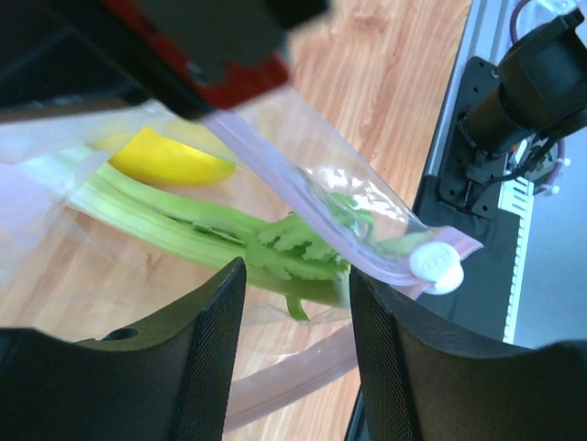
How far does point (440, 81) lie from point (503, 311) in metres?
0.266

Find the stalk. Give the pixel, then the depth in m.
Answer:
[212, 231], 0.222 m

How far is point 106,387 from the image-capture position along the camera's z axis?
0.161 feet

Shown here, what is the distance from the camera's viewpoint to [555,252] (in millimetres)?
389

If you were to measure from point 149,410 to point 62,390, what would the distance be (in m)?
0.022

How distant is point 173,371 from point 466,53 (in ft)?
1.629

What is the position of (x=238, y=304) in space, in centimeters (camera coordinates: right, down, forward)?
(-2.3, 3.0, 13.3)

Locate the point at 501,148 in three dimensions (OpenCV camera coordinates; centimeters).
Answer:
(21.1, -7.8, 37.1)

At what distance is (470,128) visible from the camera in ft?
1.243

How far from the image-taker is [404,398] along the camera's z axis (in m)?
0.074

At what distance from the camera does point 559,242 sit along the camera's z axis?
395 mm

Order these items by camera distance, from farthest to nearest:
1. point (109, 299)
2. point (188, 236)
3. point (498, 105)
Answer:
point (498, 105), point (109, 299), point (188, 236)

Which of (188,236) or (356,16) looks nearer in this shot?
(188,236)

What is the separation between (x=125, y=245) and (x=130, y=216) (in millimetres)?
68

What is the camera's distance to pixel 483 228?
1.225 ft

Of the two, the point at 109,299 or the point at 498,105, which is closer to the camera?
the point at 109,299

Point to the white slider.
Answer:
(437,266)

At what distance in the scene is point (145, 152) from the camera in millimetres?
259

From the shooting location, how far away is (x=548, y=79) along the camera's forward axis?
0.276m

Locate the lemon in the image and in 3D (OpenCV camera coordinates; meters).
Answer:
(170,159), at (-0.096, -0.047, 0.265)

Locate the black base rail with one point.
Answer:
[477,184]
